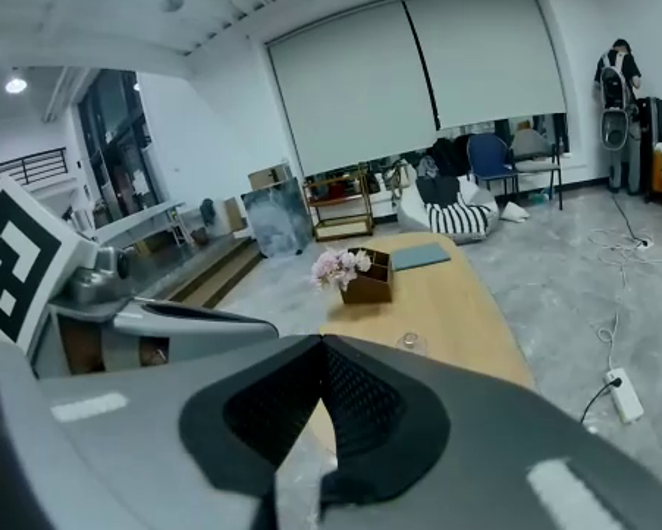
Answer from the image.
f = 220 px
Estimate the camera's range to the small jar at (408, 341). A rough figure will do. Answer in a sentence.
In camera coordinates, the small jar at (408, 341) has a depth of 0.44 meters.
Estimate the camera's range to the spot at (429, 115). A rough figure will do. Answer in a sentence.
In camera coordinates, the spot at (429, 115) has a depth of 1.93 meters.
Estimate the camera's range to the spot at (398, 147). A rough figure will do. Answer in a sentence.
In camera coordinates, the spot at (398, 147) has a depth of 2.19 meters.
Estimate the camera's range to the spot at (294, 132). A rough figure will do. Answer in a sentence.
In camera coordinates, the spot at (294, 132) has a depth of 2.34 meters.
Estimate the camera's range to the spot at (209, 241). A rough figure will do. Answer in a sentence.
In camera coordinates, the spot at (209, 241) has a depth of 2.83 meters.
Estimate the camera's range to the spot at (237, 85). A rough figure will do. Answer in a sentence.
In camera coordinates, the spot at (237, 85) has a depth of 2.02 meters.
